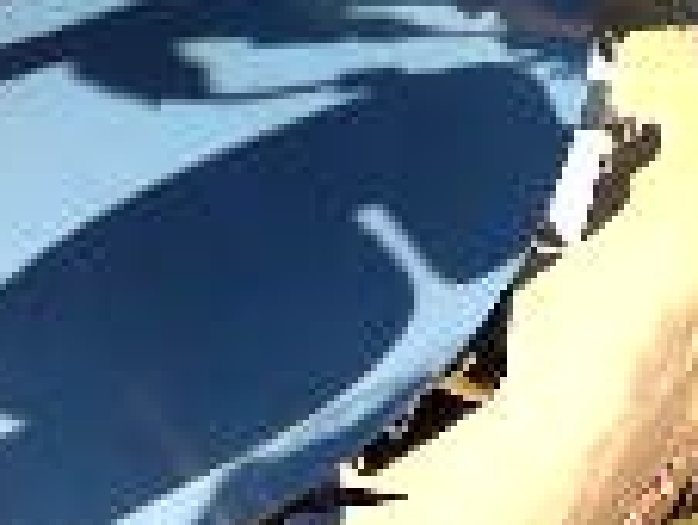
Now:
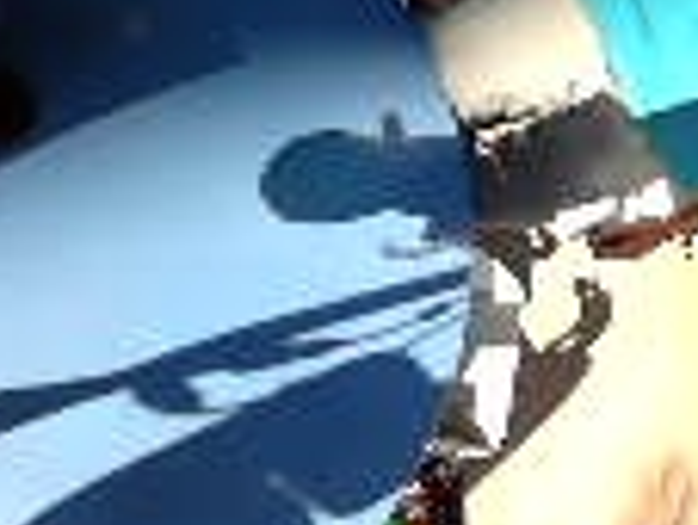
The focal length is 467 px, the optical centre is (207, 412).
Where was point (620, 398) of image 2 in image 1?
[657, 232]
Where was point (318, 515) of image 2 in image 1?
[422, 290]
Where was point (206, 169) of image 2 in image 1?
out of view
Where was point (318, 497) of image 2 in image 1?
[425, 263]
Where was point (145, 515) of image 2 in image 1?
[188, 275]
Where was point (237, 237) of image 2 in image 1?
out of view
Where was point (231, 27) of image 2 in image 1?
out of view
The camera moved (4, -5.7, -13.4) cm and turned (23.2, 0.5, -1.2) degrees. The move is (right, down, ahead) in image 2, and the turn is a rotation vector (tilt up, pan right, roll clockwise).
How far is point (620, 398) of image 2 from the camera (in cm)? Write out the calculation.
Same point in image 1: (657, 232)
Lens distortion: too large to triangulate
Depth ≈ 230.2 cm
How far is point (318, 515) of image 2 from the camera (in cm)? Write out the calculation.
Same point in image 1: (422, 290)
Lens distortion: too large to triangulate
Depth ≈ 44.7 cm
